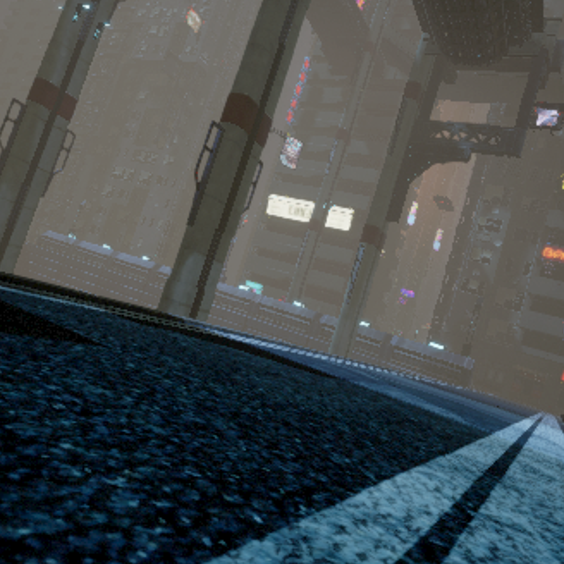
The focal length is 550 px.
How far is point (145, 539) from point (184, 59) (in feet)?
260

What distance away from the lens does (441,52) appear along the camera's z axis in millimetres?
28702

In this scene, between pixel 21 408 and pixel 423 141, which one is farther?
pixel 423 141

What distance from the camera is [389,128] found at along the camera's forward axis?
58.8m

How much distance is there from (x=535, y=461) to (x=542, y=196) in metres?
54.1

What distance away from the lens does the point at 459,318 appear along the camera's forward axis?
5204cm

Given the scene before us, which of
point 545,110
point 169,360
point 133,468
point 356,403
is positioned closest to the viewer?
point 133,468

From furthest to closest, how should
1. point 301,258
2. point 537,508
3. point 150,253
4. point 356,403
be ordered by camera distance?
point 150,253, point 301,258, point 356,403, point 537,508

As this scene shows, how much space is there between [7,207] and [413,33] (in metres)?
52.3

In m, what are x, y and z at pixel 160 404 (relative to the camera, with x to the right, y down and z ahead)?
(-0.39, 0.38, 1.76)

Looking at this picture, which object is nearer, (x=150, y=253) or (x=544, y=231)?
(x=544, y=231)

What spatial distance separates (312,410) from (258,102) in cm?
1713

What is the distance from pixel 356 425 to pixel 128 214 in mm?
78498

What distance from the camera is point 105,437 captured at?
125 cm

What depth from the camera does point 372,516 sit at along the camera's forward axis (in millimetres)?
1374

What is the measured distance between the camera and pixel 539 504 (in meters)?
2.34

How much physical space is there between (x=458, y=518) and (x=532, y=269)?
178 feet

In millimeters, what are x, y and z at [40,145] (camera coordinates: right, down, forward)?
(-10704, -6049, 22984)

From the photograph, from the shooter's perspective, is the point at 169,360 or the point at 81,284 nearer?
the point at 169,360

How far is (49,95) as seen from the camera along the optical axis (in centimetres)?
2272

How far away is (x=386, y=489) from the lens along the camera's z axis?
170 centimetres

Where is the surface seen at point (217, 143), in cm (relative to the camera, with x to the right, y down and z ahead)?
(-217, -456, 1752)

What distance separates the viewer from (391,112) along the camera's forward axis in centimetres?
6049
